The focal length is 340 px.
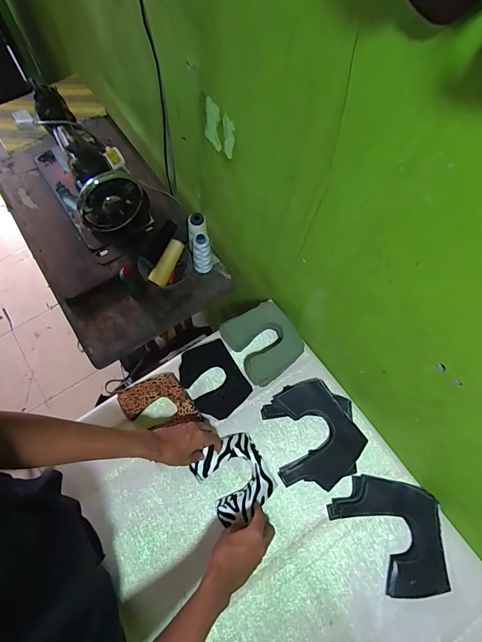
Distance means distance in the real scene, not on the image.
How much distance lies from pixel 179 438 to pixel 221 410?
142 millimetres

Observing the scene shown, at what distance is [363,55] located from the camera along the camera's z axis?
32.9 cm

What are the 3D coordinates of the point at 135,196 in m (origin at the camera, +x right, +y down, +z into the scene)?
(-0.230, -0.264, 0.723)

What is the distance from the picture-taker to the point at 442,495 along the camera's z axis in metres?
0.635

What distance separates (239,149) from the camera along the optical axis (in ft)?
1.982

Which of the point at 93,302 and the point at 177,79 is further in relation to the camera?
the point at 93,302

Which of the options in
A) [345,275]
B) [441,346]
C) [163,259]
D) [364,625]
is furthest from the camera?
[163,259]

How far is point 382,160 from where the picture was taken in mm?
376

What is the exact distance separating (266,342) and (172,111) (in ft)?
1.719

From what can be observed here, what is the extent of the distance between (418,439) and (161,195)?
2.516ft

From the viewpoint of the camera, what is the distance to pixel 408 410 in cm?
57.5

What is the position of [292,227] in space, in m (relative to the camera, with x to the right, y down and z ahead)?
(0.083, -0.158, 0.600)

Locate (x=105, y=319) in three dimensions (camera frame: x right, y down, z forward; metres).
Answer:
(-0.325, -0.002, 0.777)

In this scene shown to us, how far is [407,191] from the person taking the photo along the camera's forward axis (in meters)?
0.371

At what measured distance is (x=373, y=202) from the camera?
42.0 centimetres

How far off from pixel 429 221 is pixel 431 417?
0.316 m

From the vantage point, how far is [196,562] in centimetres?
60.8

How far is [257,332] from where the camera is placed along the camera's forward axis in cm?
76.0

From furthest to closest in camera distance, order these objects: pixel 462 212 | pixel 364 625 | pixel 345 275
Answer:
1. pixel 364 625
2. pixel 345 275
3. pixel 462 212

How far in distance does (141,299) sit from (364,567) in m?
0.702

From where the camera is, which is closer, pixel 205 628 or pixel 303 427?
pixel 205 628

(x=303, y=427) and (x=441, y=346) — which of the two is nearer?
(x=441, y=346)

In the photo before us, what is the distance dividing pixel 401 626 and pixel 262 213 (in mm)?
763
